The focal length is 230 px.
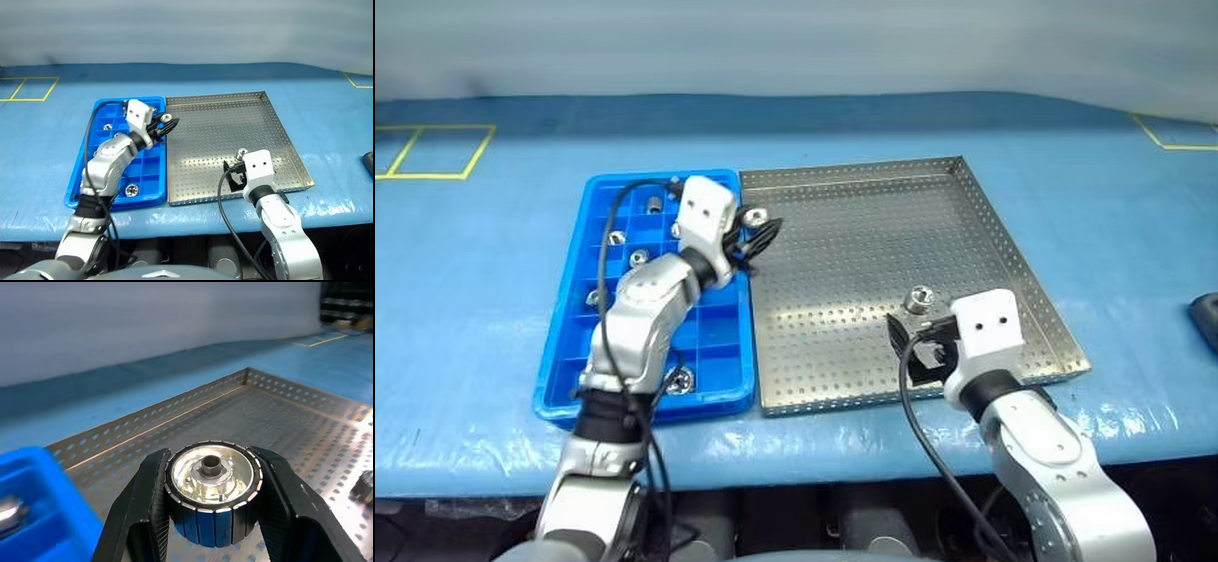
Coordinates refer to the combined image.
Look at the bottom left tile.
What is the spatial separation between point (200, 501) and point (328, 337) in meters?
1.295

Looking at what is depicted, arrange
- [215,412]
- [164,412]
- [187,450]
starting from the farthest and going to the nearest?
[215,412] > [164,412] > [187,450]

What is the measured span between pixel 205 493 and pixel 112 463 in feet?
0.745

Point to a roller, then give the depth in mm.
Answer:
[211, 477], 78 mm

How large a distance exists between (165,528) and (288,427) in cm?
34.5

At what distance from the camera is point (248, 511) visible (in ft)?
0.237

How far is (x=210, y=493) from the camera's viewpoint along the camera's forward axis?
0.244 ft

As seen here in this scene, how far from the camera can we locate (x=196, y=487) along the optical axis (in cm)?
7.7

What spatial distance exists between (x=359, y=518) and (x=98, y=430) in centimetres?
30.4

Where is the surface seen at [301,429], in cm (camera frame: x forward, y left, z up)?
(37.0, -18.5, -1.1)

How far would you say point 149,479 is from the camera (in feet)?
0.240

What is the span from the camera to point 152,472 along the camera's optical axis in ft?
0.250

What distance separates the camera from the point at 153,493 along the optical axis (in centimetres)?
6.7

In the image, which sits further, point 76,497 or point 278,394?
point 278,394

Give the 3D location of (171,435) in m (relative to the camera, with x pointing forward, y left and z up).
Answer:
(0.338, 0.023, -0.018)

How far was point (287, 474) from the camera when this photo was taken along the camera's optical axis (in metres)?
0.071

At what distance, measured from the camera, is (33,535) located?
16.6 centimetres

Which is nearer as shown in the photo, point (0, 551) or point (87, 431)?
point (0, 551)
